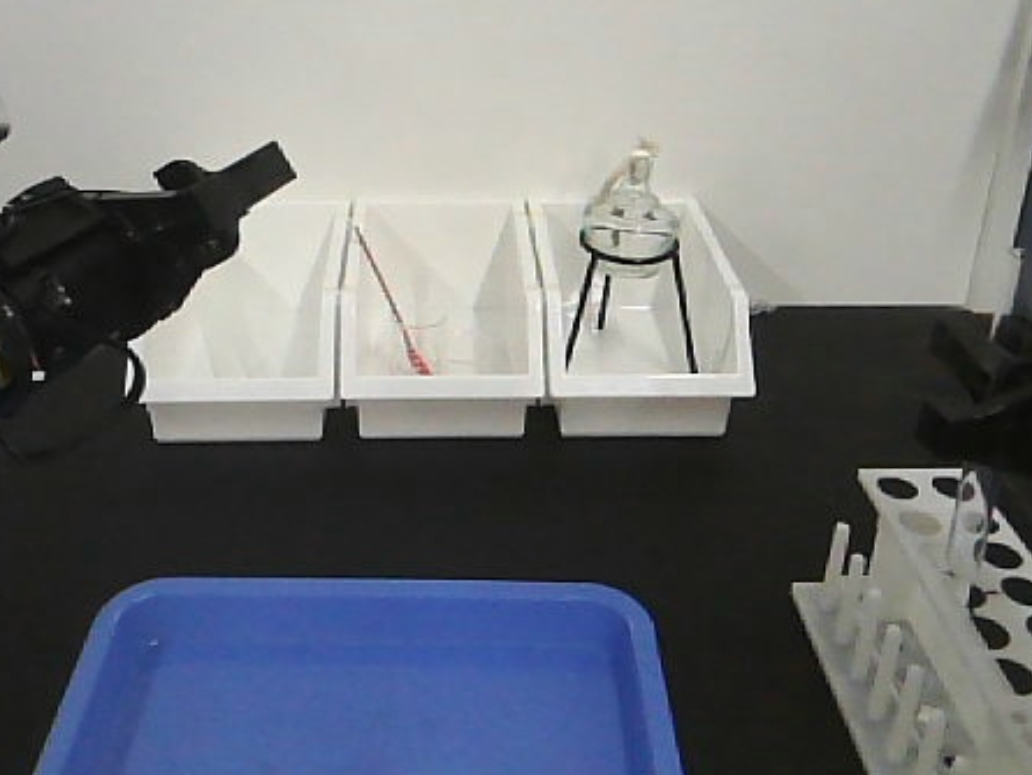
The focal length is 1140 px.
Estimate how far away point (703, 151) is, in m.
1.02
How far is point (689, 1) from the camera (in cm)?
96.6
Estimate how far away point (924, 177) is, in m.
1.05
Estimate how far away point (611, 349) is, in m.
1.01
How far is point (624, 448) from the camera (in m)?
0.89
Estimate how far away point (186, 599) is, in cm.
70.5
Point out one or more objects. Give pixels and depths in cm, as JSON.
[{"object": "black wire tripod stand", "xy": [671, 258], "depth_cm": 99.7}, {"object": "small beaker in bin", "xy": [430, 330], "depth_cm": 102.0}, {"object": "glass alcohol lamp", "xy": [631, 233], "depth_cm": 93.6}]
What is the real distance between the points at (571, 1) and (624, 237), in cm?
20.6
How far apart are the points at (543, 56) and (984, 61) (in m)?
0.39
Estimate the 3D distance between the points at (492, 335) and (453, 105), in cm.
20.9
